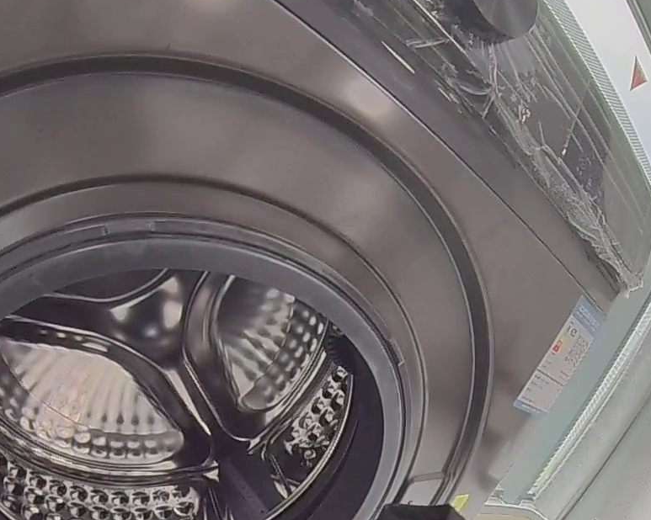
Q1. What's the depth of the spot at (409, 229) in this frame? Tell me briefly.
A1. Approximately 24.8 cm.

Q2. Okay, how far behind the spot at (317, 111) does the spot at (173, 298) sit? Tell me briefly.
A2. Around 28.4 cm deeper.

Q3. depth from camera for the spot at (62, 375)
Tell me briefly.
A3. Somewhere near 46.5 cm.

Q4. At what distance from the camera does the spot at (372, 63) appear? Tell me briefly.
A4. 20.2 cm.

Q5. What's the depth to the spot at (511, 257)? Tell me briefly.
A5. Around 27.8 cm.

